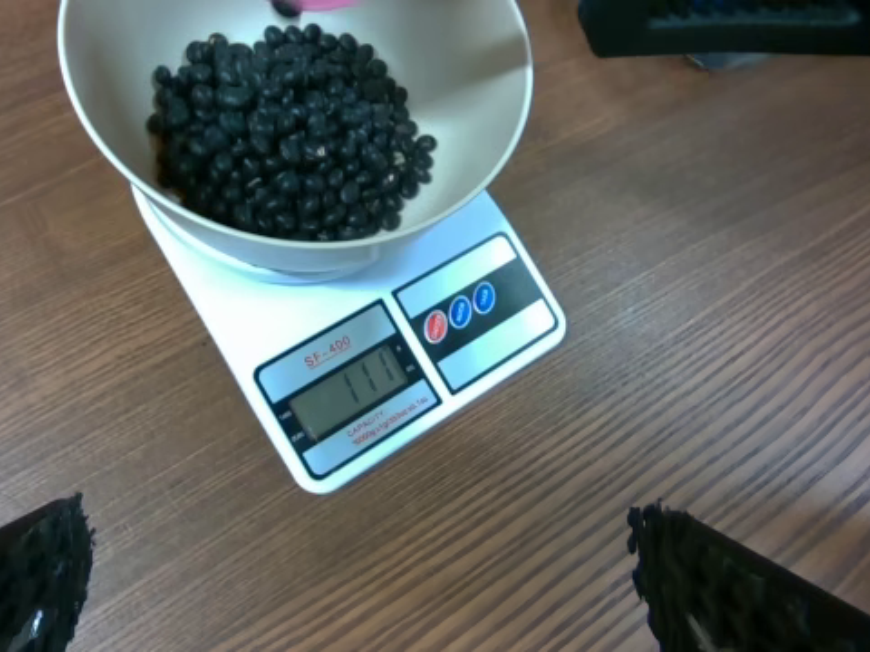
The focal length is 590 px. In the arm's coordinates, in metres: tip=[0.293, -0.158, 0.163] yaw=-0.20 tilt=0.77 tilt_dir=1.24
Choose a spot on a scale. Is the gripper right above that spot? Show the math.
Scale: pixel (510, 245)
Spot straight below the gripper: (322, 519)
Offset right in the picture ≈ 0.086 m
Offset up in the picture ≈ 0.131 m
Picture right, in the arm's axes = (cos(yaw), sin(yaw)) = (cos(-0.20), sin(-0.20)) = (0.980, -0.199)
Picture up, in the arm's axes = (-sin(yaw), cos(yaw)) = (0.199, 0.980)
Move = offset right × picture right + offset up × picture up = 0.086 × (0.980, -0.199) + 0.131 × (0.199, 0.980) = (0.110, 0.111) m
Target = tip + move = (0.293, -0.158) + (0.110, 0.111) = (0.403, -0.047) m
Distance to move = √(0.110² + 0.111²) = 0.156 m
Lined up (within 0.02 m)? 0.156 ≥ 0.02, so no
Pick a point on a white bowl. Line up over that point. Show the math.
White bowl: pixel (493, 109)
Spot straight below the gripper: (322, 519)
Offset right in the picture ≈ 0.058 m
Offset up in the picture ≈ 0.158 m
Picture right, in the arm's axes = (cos(yaw), sin(yaw)) = (cos(-0.20), sin(-0.20)) = (0.980, -0.199)
Picture up, in the arm's axes = (-sin(yaw), cos(yaw)) = (0.199, 0.980)
Move = offset right × picture right + offset up × picture up = 0.058 × (0.980, -0.199) + 0.158 × (0.199, 0.980) = (0.088, 0.143) m
Target = tip + move = (0.293, -0.158) + (0.088, 0.143) = (0.381, -0.015) m
Distance to move = √(0.088² + 0.143²) = 0.168 m
Lined up to begin with (within 0.02 m)? 0.168 ≥ 0.02, so no
